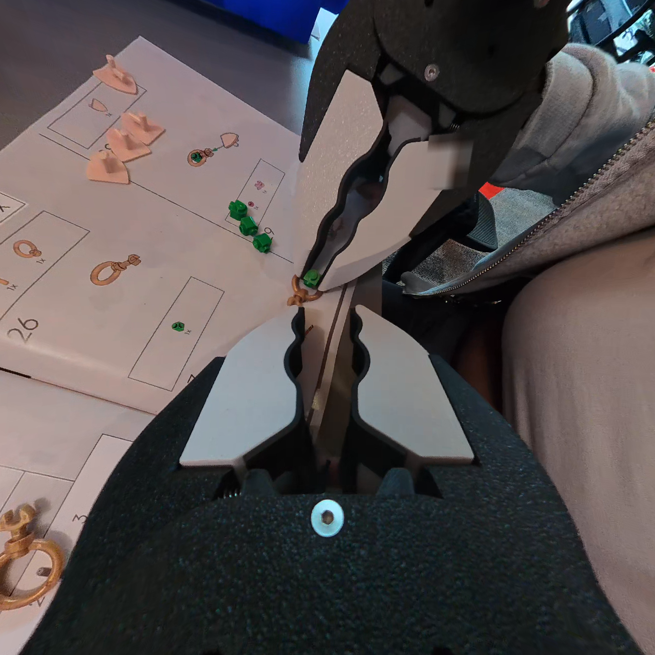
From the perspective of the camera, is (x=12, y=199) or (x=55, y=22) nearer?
(x=12, y=199)

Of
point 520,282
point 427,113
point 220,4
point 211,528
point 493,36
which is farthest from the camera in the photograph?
point 520,282

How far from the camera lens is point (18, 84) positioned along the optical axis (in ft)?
0.429

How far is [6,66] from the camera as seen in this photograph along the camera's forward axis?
0.131 meters

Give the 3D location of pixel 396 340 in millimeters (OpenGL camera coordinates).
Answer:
(25, -5, -101)

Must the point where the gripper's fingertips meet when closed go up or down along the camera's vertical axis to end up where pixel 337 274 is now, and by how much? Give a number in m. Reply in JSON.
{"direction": "up", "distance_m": 0.020}

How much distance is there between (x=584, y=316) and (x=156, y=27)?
31.2 cm

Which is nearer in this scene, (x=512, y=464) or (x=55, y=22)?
(x=512, y=464)

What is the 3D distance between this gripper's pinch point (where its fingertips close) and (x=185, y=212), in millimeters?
92

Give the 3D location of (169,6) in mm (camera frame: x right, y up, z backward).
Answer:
(-104, 210, -180)

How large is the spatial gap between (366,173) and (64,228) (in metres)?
0.152

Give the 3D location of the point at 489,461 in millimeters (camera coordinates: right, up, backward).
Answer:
(37, -30, -62)

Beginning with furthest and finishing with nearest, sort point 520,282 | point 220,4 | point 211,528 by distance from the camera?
point 520,282 > point 220,4 > point 211,528

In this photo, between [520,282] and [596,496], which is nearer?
[596,496]

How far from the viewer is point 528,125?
0.630 feet

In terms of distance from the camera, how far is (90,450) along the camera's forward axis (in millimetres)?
105

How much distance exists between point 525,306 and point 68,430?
0.858ft

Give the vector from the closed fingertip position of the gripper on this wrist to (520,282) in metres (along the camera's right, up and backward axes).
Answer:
(0.172, 0.031, -0.102)

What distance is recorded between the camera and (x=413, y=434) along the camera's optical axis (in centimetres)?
6.8

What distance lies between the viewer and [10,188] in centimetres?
11.8

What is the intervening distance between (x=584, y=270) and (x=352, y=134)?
0.172 meters

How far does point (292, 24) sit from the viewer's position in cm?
19.5

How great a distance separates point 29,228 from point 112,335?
5.7cm

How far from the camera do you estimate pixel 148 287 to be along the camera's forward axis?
0.129 m

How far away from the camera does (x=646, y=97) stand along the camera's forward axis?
215 millimetres

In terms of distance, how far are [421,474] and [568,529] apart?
26 mm

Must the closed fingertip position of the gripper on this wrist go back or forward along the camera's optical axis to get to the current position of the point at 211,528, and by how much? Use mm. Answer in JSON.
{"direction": "back", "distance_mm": 96}
